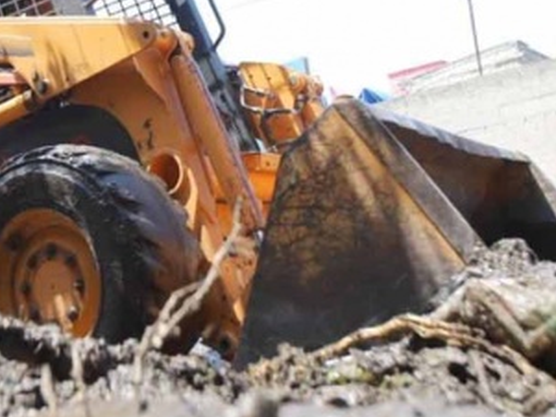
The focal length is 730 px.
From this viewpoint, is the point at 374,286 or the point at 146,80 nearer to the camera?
the point at 374,286

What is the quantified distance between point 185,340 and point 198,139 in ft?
3.62

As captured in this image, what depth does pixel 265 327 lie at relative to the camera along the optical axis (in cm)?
280

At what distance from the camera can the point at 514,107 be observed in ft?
38.0

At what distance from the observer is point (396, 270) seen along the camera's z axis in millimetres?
2664

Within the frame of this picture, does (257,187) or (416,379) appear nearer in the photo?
(416,379)

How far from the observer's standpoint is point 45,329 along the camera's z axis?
8.11 ft

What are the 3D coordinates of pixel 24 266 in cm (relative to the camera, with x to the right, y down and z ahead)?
(-122, 28, 351)

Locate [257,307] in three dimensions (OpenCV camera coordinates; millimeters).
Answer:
(-80, 377, 2827)

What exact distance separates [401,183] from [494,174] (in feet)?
5.70

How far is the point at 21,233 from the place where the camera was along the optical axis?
136 inches

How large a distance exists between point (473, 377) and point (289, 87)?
3651mm

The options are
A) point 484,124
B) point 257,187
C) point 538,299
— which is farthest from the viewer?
point 484,124

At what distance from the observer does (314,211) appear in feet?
9.18

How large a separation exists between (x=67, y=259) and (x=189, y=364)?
1.36 meters

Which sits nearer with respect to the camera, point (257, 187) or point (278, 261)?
point (278, 261)

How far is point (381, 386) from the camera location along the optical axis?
2112mm

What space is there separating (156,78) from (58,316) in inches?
49.1

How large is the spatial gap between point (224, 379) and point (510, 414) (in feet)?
2.73

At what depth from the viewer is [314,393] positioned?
2.05 m

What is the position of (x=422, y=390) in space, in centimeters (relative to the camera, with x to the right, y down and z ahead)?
(39, 49, 202)

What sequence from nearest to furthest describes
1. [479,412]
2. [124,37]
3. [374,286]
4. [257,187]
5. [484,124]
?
[479,412]
[374,286]
[124,37]
[257,187]
[484,124]

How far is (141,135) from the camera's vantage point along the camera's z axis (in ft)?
12.2
